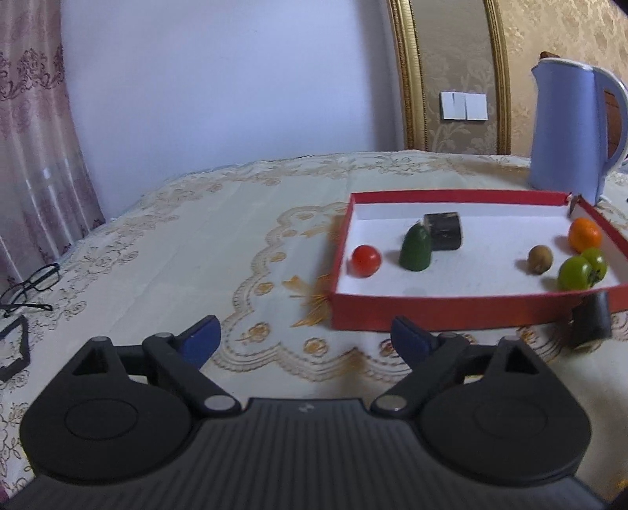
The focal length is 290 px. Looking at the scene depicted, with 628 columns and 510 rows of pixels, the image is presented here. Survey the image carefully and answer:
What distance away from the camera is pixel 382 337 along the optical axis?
0.192 m

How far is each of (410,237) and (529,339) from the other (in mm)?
134

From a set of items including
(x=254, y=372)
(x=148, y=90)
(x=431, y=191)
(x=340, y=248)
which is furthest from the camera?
(x=148, y=90)

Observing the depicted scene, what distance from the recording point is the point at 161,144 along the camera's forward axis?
3.020 ft

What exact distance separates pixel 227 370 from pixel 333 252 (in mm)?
161

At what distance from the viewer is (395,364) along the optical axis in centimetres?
17.1

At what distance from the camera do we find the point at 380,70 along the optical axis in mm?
802

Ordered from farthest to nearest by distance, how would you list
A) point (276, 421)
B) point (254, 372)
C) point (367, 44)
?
point (367, 44) > point (254, 372) > point (276, 421)

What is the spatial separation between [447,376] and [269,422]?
49 millimetres

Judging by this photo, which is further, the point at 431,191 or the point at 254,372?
the point at 431,191

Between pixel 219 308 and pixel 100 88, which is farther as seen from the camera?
pixel 100 88

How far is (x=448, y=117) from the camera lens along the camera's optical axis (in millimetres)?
777

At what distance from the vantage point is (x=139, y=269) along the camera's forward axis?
326 mm

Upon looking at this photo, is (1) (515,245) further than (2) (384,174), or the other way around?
(2) (384,174)

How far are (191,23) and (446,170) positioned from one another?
92.3cm

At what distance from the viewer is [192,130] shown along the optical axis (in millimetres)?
903

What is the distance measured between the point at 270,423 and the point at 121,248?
1.435 feet

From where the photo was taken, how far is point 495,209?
0.302m

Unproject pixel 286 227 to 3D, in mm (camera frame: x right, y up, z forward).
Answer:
(-26, 26, 364)

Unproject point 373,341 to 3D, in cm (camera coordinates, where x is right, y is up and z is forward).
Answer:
(4.6, -6.4, 19.1)

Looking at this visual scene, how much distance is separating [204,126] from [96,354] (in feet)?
3.207

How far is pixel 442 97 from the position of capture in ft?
2.456

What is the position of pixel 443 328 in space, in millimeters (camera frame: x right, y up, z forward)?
(95, -55, 181)
